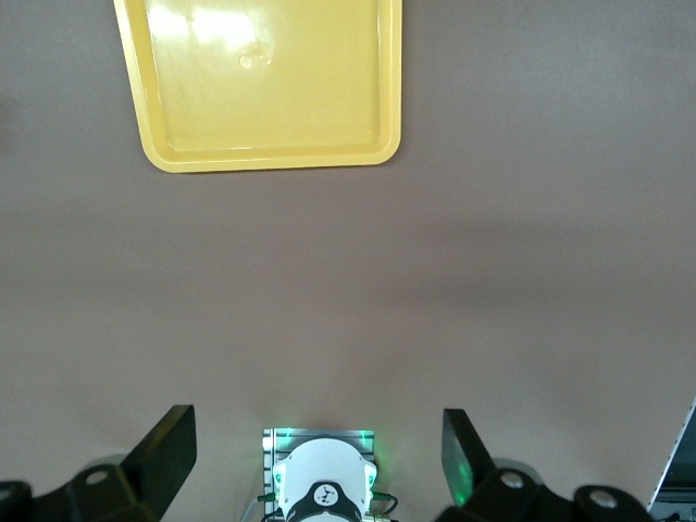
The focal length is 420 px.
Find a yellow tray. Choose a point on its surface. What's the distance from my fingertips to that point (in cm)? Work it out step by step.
Where the fingertips would meet: at (323, 415), depth ≈ 16.4 cm
Yellow tray: at (245, 84), depth ≈ 54.3 cm
Ahead = object depth - fingertip depth = 54.3 - 16.4 = 37.9 cm
Right of the fingertips ≈ -12.6 cm
Down from the fingertips ≈ -29.1 cm
Total distance = sqrt(ahead^2 + right^2 + down^2) = sqrt(37.9^2 + (-12.6)^2 + (-29.1)^2) = 49.4 cm
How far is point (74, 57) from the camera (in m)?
0.524
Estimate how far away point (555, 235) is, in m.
0.634
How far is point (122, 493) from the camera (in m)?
0.100
